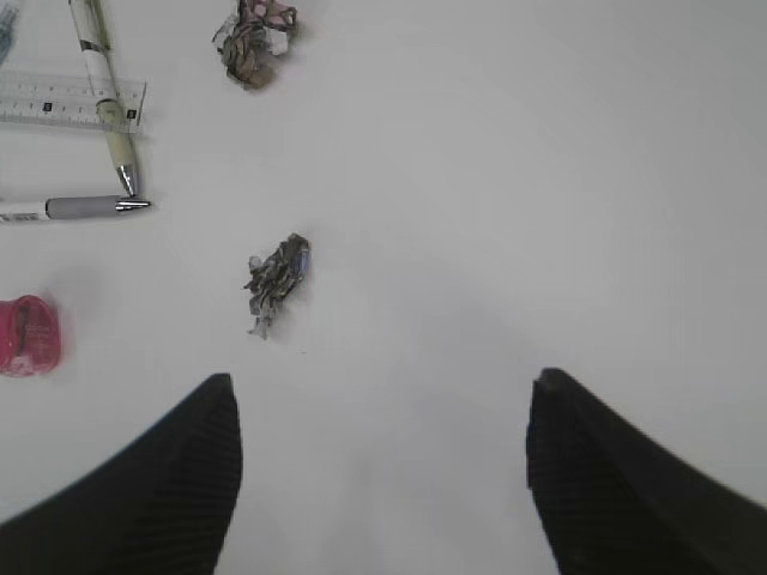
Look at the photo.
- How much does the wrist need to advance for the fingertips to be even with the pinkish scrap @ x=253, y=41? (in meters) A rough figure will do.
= 0.24
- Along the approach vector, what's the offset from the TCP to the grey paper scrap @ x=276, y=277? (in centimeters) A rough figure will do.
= 17
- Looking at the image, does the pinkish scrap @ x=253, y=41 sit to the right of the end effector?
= Nope
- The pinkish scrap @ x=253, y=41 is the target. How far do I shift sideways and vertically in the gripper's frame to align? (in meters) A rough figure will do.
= left 0.06, then up 0.05
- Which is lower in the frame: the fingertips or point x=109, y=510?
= Point x=109, y=510
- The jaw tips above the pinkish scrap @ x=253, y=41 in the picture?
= Nope
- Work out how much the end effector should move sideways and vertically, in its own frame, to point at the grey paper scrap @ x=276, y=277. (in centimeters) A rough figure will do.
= left 5, then down 6
